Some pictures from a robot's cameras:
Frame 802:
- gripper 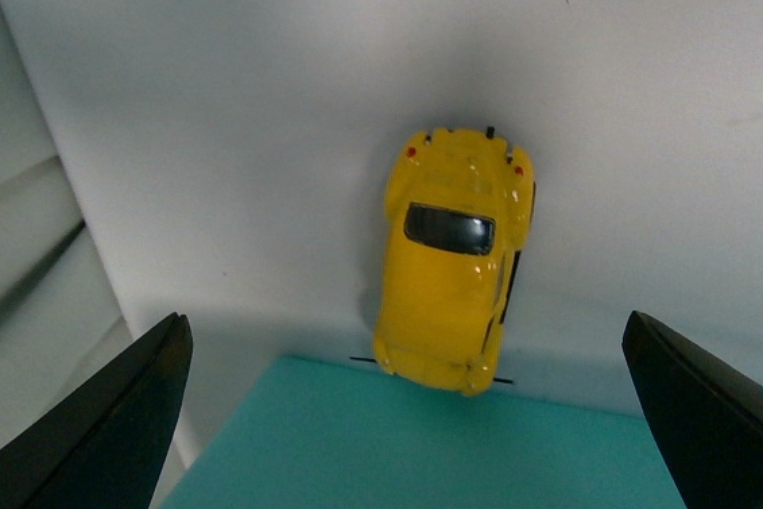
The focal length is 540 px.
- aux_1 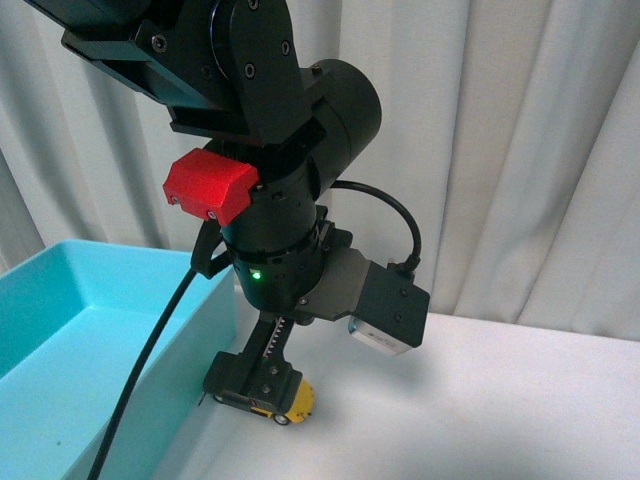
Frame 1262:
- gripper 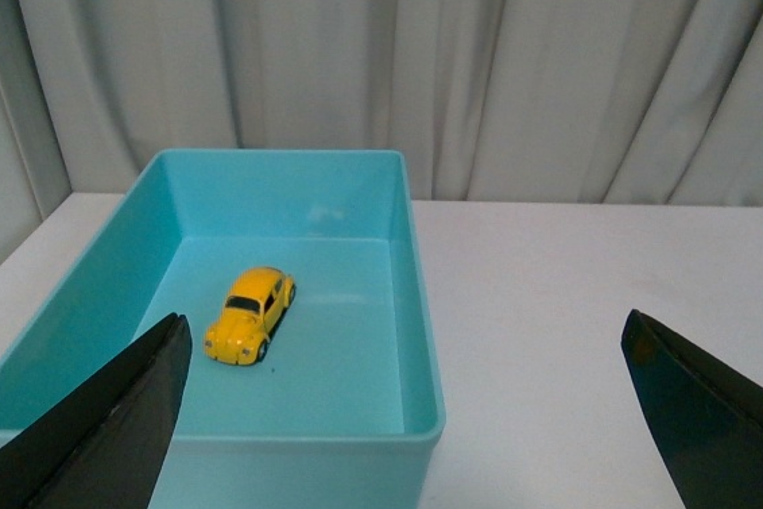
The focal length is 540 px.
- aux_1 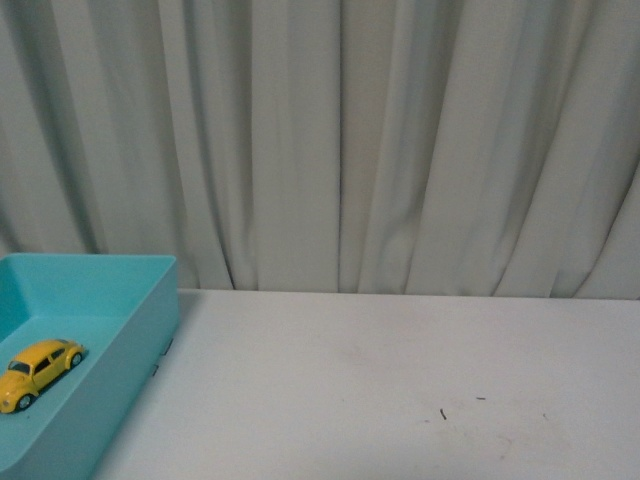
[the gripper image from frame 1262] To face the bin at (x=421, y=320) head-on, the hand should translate 34 mm right and 150 mm down.
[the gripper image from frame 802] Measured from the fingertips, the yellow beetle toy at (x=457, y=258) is 57 mm away.
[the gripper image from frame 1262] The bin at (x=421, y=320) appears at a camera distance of 320 mm.
